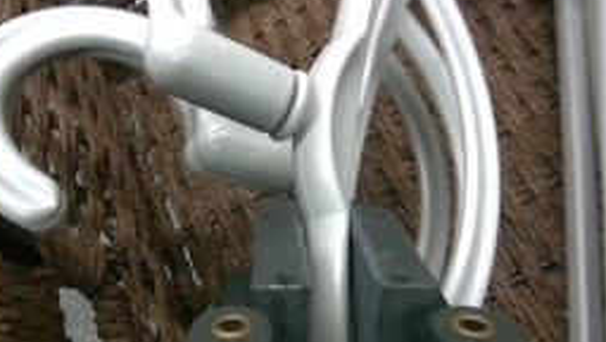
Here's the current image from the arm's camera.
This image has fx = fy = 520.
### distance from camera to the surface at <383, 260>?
Estimated at 8 centimetres.

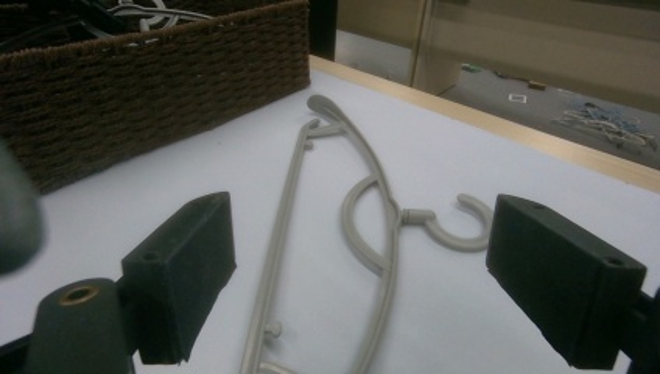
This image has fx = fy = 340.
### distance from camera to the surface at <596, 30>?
Estimated at 123 centimetres.

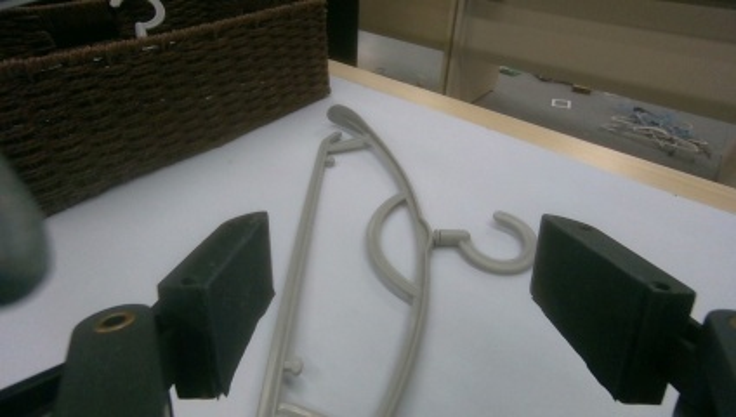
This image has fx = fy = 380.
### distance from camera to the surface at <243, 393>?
Estimated at 21 centimetres.

